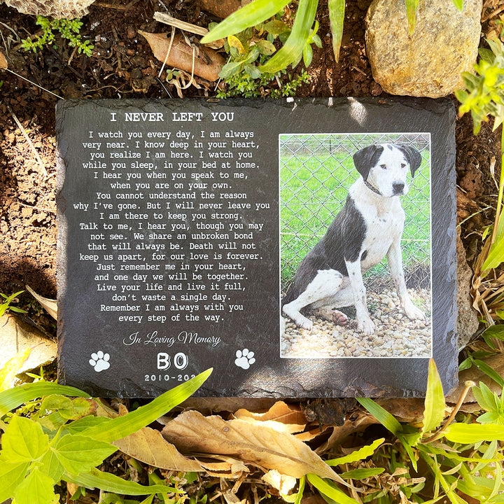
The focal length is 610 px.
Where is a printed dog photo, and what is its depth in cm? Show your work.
Location: (355, 244)
Edges: (353, 135), (355, 355)
Span in the image = sqrt((355 - 353)**2 + (355 - 135)**2) = 220 px
True span ~ 11.2 cm
Distance = focal length * true span / span in the image = 610 * 11.2 / 220 = 31.1 cm
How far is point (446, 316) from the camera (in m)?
0.311
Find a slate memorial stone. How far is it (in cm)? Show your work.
Location: (258, 247)
Edges: (59, 244), (454, 247)
Span in the image = sqrt((454 - 59)**2 + (247 - 244)**2) = 395 px
True span ~ 20.0 cm
Distance = focal length * true span / span in the image = 610 * 20.0 / 395 = 30.9 cm
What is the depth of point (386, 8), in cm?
29.3
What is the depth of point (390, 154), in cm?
30.8
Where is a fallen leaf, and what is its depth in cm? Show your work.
Location: (246, 444)
Edges: (164, 426), (342, 481)
Span in the image = sqrt((342 - 164)**2 + (481 - 426)**2) = 186 px
True span ~ 9.4 cm
Distance = focal length * true span / span in the image = 610 * 9.4 / 186 = 30.8 cm
